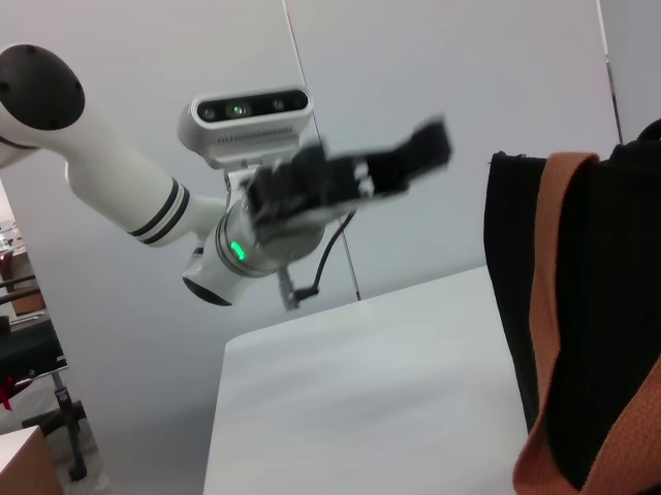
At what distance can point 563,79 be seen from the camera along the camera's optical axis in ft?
2.787

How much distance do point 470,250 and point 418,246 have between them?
0.251 ft

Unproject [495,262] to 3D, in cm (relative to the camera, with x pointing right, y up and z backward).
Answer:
(8.3, -0.7, -33.1)

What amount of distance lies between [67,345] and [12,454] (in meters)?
0.467

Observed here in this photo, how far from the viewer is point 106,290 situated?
80.9 cm

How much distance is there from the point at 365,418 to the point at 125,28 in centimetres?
54.1

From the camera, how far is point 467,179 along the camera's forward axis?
33.96 inches

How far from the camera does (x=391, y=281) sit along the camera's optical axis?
874mm

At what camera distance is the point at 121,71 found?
76.1 centimetres

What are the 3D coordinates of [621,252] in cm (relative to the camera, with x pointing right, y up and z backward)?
(11.4, -0.1, -25.4)

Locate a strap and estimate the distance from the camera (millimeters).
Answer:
[554, 310], 282 millimeters

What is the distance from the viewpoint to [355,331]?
2.433ft

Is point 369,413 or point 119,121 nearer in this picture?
point 369,413

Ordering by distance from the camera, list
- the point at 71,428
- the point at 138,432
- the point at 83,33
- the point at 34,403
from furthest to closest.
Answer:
the point at 34,403 > the point at 71,428 > the point at 138,432 > the point at 83,33

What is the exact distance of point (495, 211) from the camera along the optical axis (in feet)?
1.059

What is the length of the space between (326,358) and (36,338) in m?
1.833

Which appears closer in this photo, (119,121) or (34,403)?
(119,121)

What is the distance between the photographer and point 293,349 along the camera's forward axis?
0.732 m
